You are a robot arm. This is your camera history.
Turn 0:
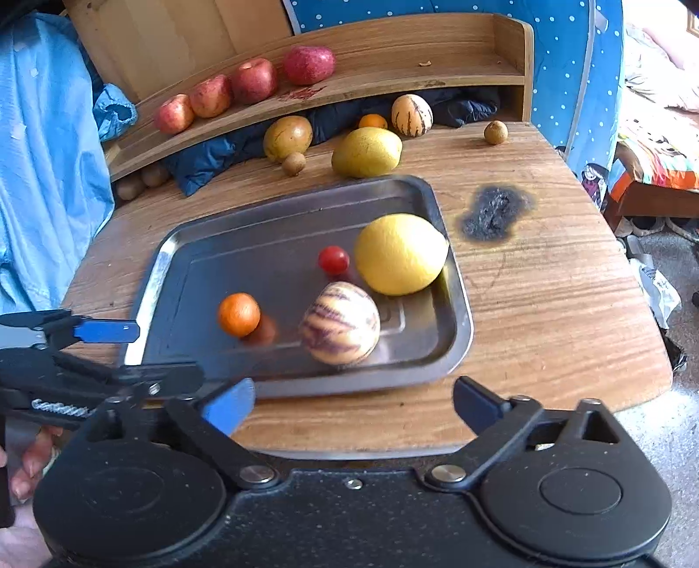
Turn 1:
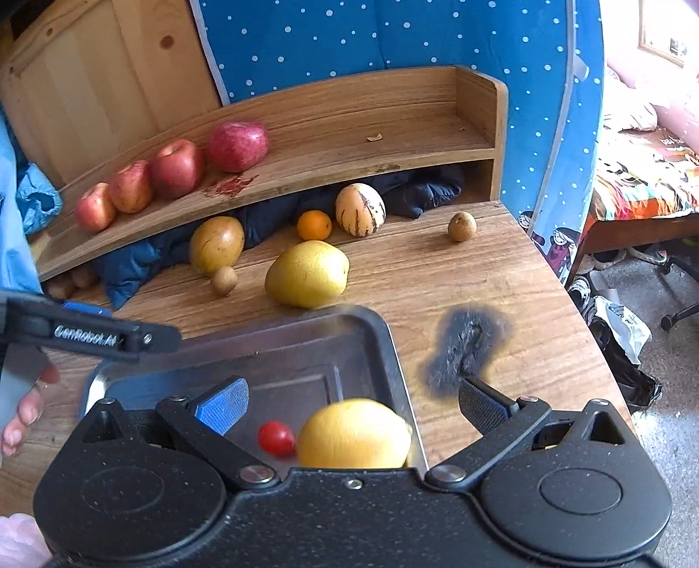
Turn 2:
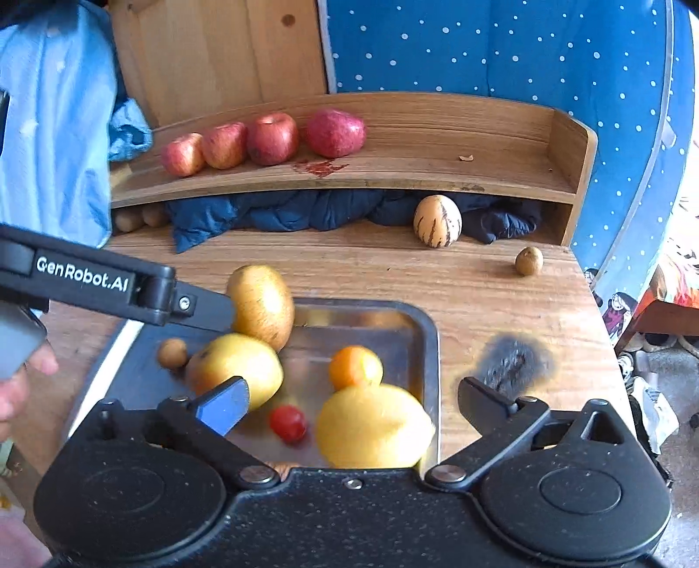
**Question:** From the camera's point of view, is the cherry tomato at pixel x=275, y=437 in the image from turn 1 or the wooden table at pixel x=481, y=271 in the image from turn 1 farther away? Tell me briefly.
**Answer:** The wooden table.

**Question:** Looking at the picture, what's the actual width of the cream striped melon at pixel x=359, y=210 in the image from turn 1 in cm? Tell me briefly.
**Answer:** I'd put it at 4.9 centimeters.

